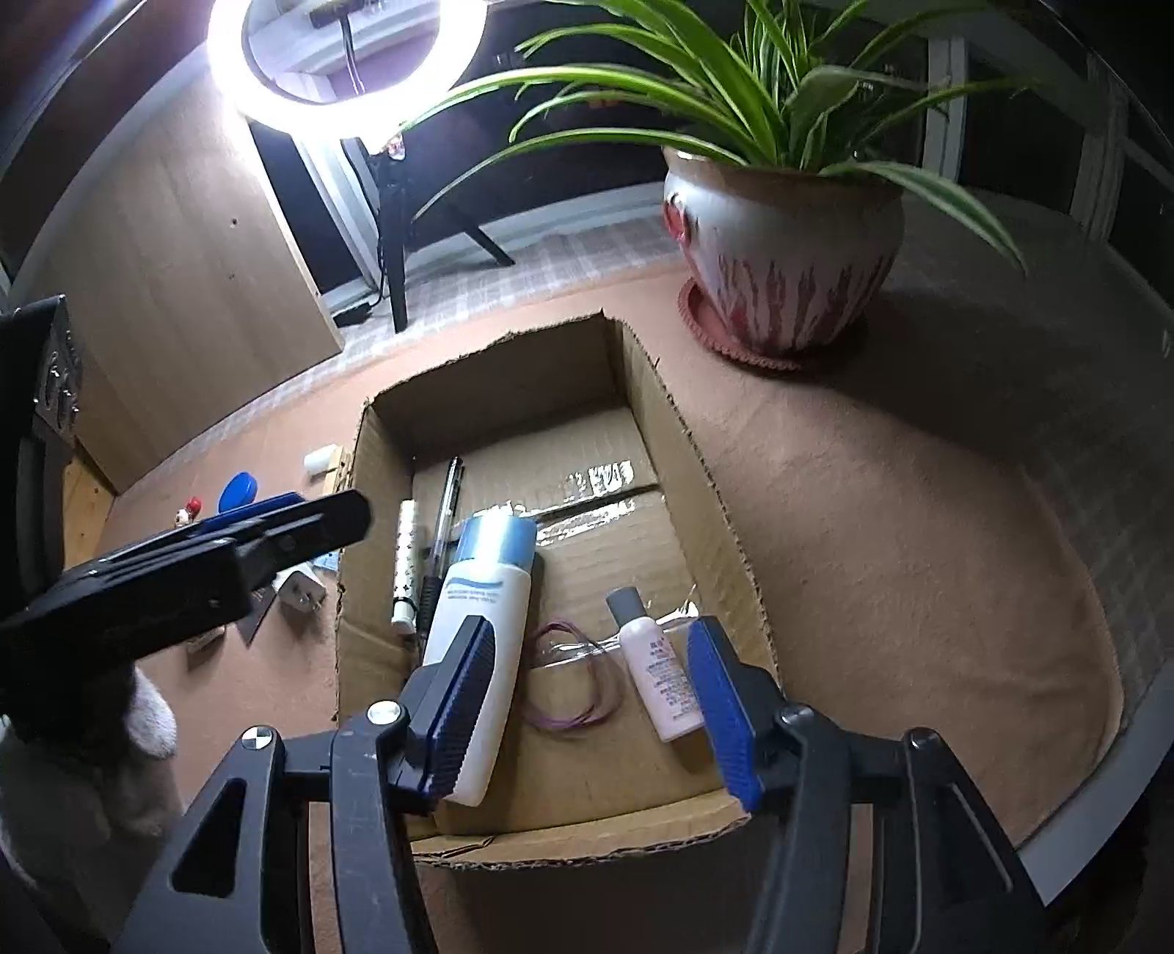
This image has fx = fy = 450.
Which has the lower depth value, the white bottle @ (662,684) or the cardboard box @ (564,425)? white bottle
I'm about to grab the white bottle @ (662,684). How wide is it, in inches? 0.8
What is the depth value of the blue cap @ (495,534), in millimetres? 223
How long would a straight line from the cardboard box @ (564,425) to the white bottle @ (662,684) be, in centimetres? 17.3
